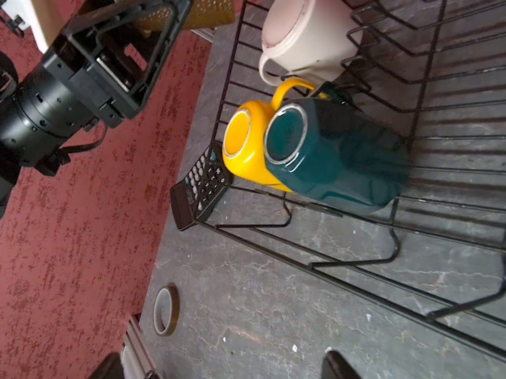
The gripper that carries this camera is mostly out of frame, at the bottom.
1. How much do the fingers need to go left or right to get in line with the yellow ceramic mug at (245, 130)? Reply in plain English.
The lateral shift required before the jaws line up with the yellow ceramic mug at (245, 130) is 3.3 cm right.
2. Along the tool's pointing axis, how far past the tip is the yellow ceramic mug at (245, 130)? Reply in plain English.
Looking down the gripper's axis, the fingertips are behind the yellow ceramic mug at (245, 130) by 25.9 cm.
